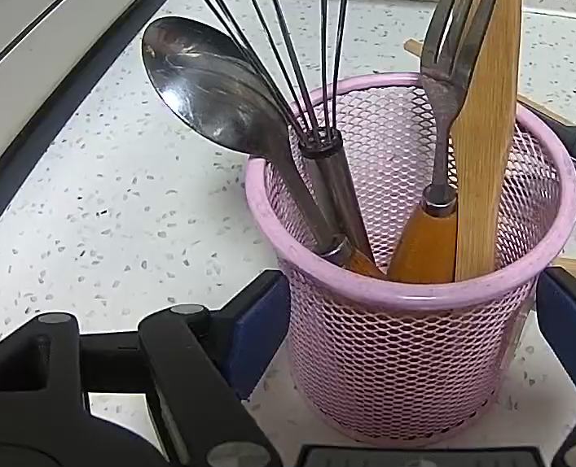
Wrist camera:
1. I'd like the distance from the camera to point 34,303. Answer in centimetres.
Around 25.2 centimetres
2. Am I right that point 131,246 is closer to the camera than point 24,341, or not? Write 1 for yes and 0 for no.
0
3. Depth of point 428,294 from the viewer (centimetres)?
Around 12.5 centimetres
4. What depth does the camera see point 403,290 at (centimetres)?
Around 12.6 centimetres
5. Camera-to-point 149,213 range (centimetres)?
Around 28.5 centimetres
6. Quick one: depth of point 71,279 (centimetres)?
Around 26.0 centimetres
